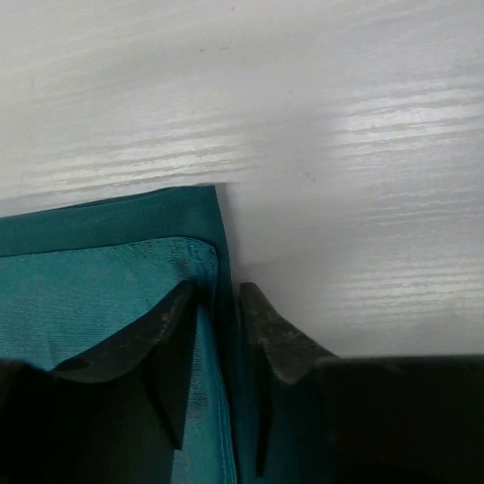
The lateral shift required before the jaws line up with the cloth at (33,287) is 77 mm left.
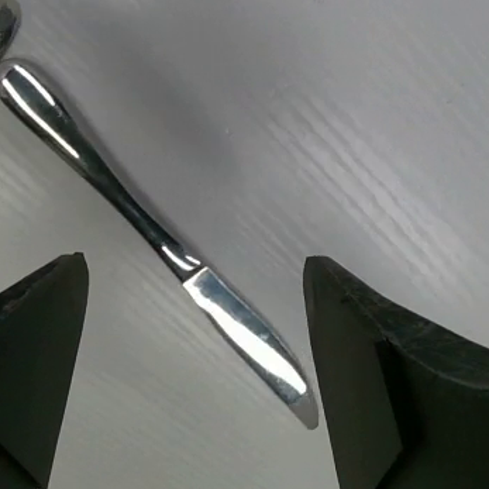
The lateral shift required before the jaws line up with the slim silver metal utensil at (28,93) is 54 mm left.
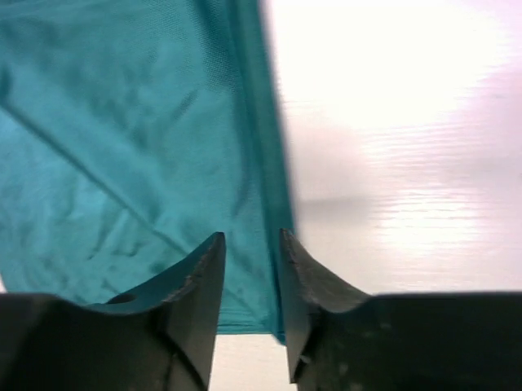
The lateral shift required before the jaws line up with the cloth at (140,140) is 72 mm left.
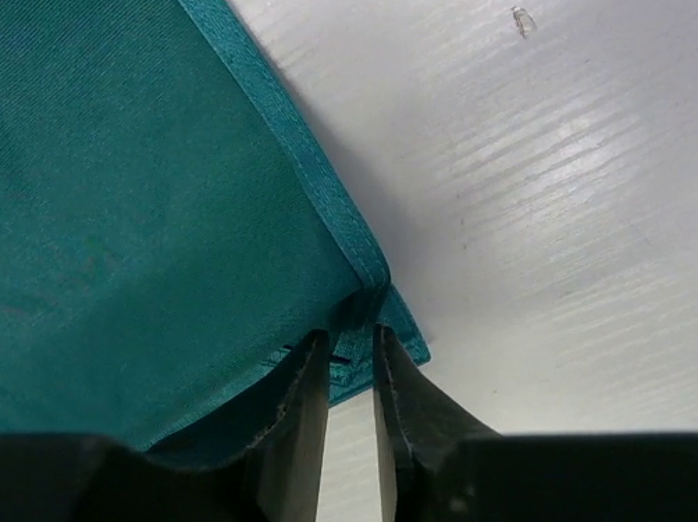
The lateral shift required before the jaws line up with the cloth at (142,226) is 55 mm left.
